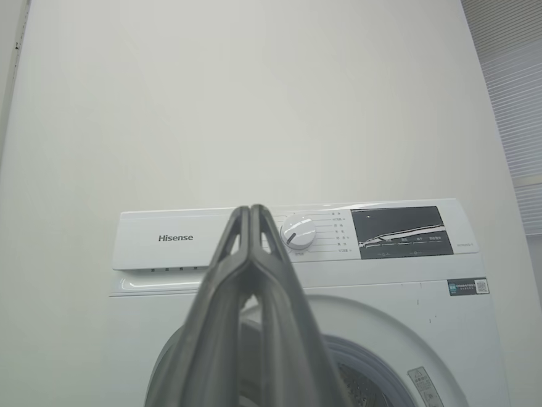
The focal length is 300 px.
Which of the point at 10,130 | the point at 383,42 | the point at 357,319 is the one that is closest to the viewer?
the point at 357,319

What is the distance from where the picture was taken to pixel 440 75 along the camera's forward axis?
132.4 cm

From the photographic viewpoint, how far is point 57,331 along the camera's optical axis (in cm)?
95.9

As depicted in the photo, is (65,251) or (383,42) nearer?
(65,251)

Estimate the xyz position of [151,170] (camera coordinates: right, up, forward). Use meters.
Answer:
(-0.452, 0.126, 1.121)

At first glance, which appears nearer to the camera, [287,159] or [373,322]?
[373,322]

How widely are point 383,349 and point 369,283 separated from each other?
103mm

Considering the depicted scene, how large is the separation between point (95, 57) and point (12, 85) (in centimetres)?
34.6

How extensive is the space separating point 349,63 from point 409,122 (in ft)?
1.17

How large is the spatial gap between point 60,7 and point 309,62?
1.15 m

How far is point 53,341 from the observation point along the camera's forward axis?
3.122ft

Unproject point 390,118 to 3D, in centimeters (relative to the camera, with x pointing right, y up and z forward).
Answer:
(48.8, 34.7, 125.0)

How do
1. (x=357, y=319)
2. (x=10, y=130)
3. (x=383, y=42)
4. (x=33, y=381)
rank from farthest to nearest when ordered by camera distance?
(x=383, y=42) > (x=10, y=130) > (x=33, y=381) > (x=357, y=319)

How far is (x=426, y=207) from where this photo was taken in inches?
21.07

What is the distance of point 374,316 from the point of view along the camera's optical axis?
48.2 centimetres

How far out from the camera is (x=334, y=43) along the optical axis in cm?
131.4

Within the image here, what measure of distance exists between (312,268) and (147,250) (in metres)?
0.27

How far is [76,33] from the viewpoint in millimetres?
1232

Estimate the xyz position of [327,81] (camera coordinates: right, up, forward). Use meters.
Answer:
(0.233, 0.510, 1.265)

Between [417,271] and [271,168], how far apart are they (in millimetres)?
745

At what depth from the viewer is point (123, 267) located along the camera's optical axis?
1.530ft

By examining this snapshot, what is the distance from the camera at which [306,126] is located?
1211 mm

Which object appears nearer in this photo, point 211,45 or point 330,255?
point 330,255
